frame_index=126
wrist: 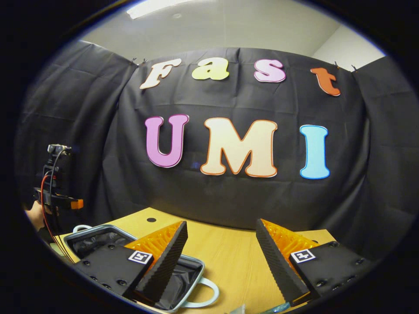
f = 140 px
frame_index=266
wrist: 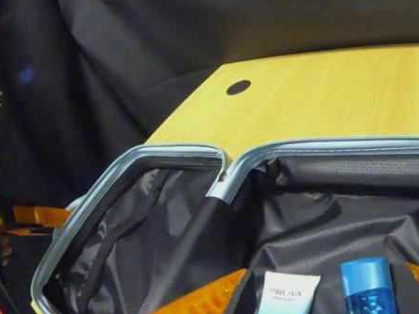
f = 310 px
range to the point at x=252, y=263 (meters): 0.29
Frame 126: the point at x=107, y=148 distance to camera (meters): 0.85
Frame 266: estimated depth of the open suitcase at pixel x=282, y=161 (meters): 0.32
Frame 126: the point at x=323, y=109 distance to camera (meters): 0.55
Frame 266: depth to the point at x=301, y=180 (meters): 0.31
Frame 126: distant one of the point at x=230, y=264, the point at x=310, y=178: point at x=310, y=178
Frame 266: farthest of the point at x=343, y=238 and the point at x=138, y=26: point at x=138, y=26
